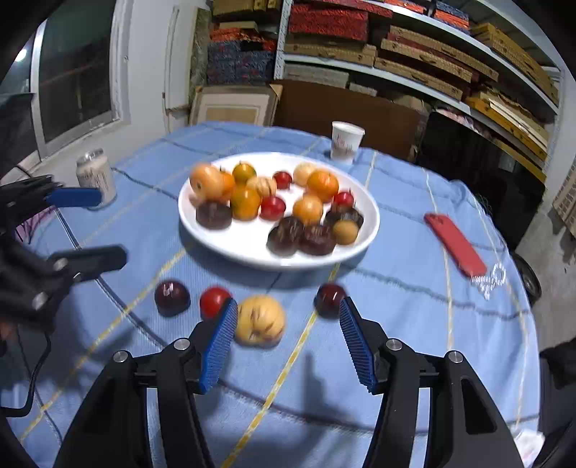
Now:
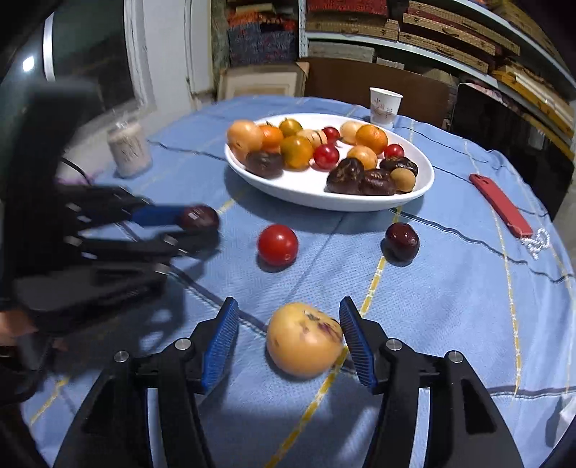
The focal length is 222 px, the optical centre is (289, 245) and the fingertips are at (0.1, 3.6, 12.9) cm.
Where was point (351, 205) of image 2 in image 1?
[286, 267]
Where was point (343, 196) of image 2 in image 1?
[278, 258]
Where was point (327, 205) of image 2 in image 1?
[263, 266]
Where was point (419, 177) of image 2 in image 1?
[363, 228]
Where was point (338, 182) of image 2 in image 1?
[277, 240]
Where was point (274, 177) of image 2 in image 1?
[222, 228]
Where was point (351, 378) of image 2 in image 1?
[277, 418]
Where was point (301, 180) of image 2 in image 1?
[246, 233]
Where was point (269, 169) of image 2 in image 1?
[219, 220]
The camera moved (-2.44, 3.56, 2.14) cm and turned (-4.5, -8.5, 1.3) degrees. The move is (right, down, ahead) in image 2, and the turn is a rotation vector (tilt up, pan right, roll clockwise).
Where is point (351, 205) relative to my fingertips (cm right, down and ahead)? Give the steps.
In image 1: (286, 267)
Lens distortion: small
Corrected for the turn = (286, 267) rotated by (4.5, 8.5, -1.3) degrees = (319, 249)
Parallax in y = 249 − 205 = 44 px
Pixels from centre = 249 − 245 = 4 px
Depth = (focal length × move down − pixels from centre × move ahead) / parallax = (222 × 3.56 − 4 × 2.14) / 44 = (790.32 − 8.56) / 44 = 781.76 / 44 = 17.8 cm
Right of the camera ≈ 5.2 cm
Down from the camera ≈ -3.3 cm
From the fingertips = (right, down, depth) − fingertips = (5.2, -3.3, 17.8) − (0.1, 3.6, 12.9) = (5.1, -6.9, 4.9) cm
If I closed now, would that point be between the fingertips? no
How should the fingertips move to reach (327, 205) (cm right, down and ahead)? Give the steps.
In image 1: (263, 266)
Lens distortion: small
Corrected for the turn = (263, 266) rotated by (4.5, 8.5, -1.3) degrees = (296, 249)
Parallax in y = 249 − 205 = 44 px
Pixels from centre = 249 − 245 = 4 px
Depth = (focal length × move down − pixels from centre × move ahead) / parallax = (222 × 3.56 − 4 × 2.14) / 44 = (790.32 − 8.56) / 44 = 781.76 / 44 = 17.8 cm
Right of the camera = (x − centre x) × depth / focal length = (327 − 289) × 17.8 / 222 = 3.0 cm
Down from the camera = (y − centre y) × depth / focal length = (205 − 245) × 17.8 / 222 = -3.2 cm
From the fingertips = (right, down, depth) − fingertips = (3.0, -3.2, 17.8) − (0.1, 3.6, 12.9) = (2.9, -6.8, 4.9) cm
If I closed now, would that point be between the fingertips? no
